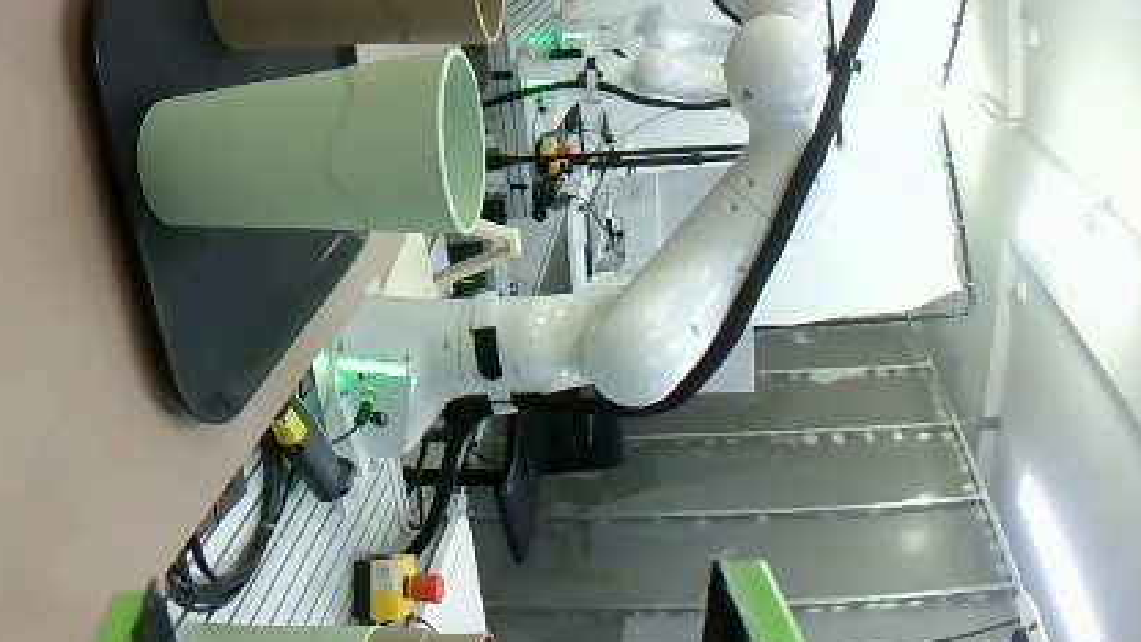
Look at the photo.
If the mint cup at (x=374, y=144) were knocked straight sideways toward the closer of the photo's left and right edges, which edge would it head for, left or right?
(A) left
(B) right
(A) left
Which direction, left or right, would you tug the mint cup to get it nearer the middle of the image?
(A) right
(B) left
(A) right
